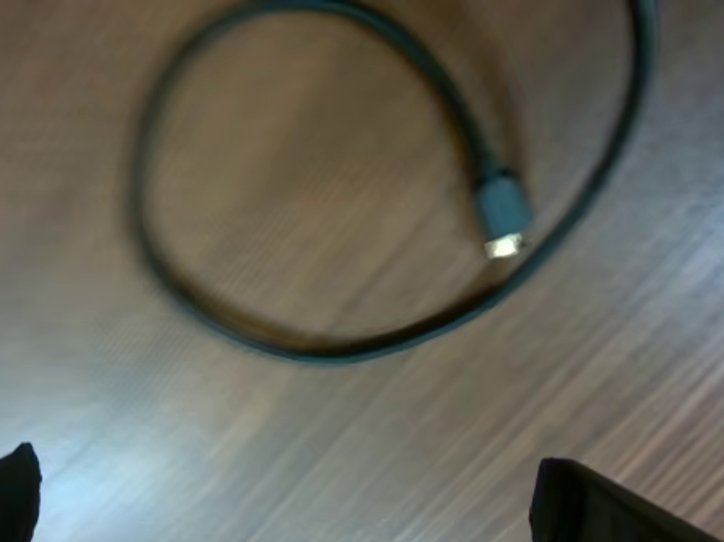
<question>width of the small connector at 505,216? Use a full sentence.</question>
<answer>A grasp on the small connector at 505,216 requires a jaw opening of about 1.7 cm.</answer>
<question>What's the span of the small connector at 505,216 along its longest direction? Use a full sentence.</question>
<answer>The actual length of the small connector at 505,216 is close to 2.9 cm.</answer>
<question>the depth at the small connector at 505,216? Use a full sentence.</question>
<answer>The distance between the lens and the small connector at 505,216 is 17.7 cm.</answer>
